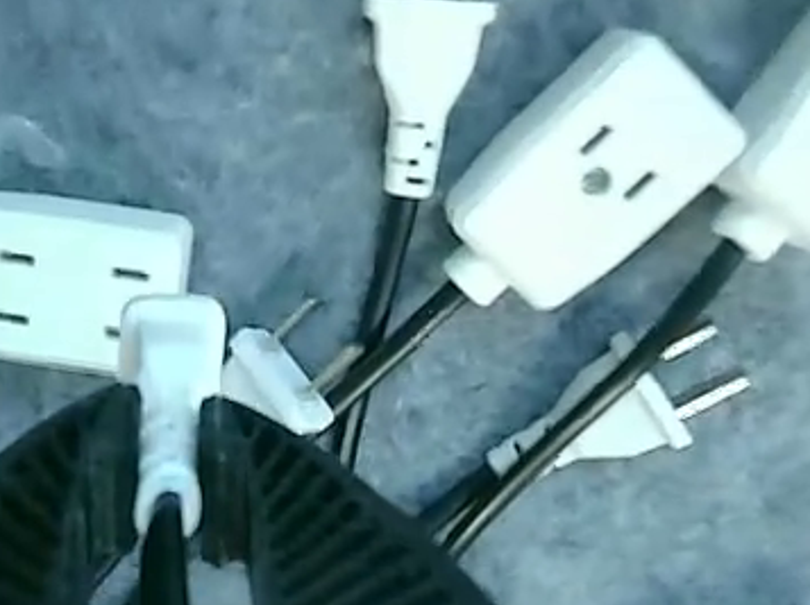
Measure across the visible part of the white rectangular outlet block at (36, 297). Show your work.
Actual size ≈ 3.2 cm
Edges: (27, 362), (51, 196)
Size in pixels = √((51 - 27)² + (362 - 196)²) = 168 px
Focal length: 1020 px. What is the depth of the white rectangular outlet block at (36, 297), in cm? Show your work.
Distance = focal length · actual size / size in pixels = 1020 · 3.2 / 168 = 19.4 cm
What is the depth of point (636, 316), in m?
0.215
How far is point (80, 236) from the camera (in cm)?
19.0
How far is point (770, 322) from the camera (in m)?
0.216
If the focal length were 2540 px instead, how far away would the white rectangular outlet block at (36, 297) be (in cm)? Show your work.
Distance = focal length · actual size / size in pixels = 2540 · 3.2 / 168 = 48.4 cm
